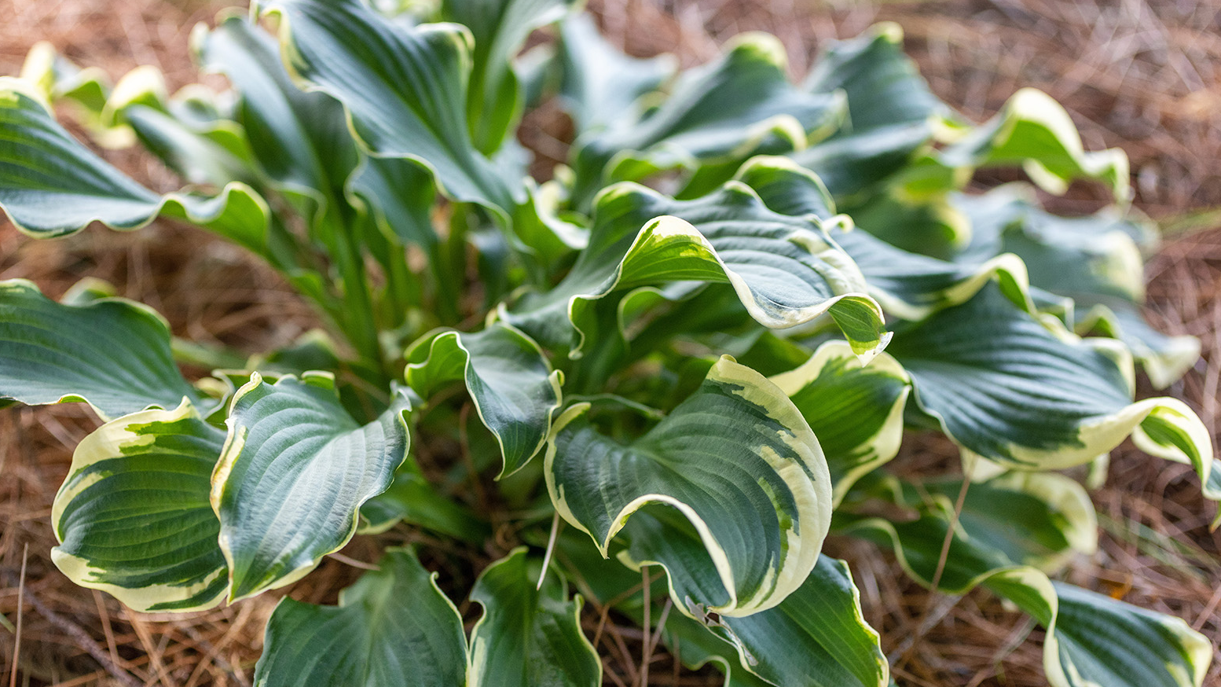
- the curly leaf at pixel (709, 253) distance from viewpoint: 465mm
